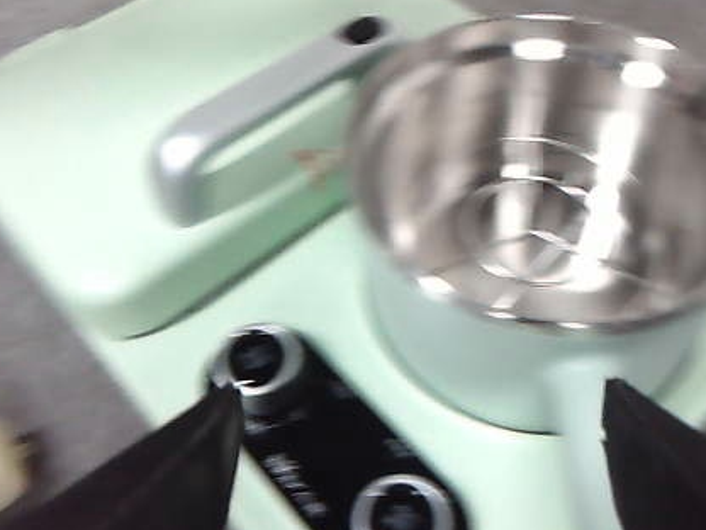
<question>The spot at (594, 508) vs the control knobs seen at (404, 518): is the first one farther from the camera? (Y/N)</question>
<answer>N</answer>
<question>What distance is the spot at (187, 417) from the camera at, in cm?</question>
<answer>~11.2 cm</answer>
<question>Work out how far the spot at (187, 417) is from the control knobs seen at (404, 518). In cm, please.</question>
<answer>~17.8 cm</answer>
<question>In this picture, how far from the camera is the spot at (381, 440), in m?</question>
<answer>~0.307 m</answer>
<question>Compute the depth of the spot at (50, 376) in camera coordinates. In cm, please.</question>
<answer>~39.7 cm</answer>
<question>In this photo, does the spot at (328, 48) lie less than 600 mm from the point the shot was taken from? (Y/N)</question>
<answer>Y</answer>
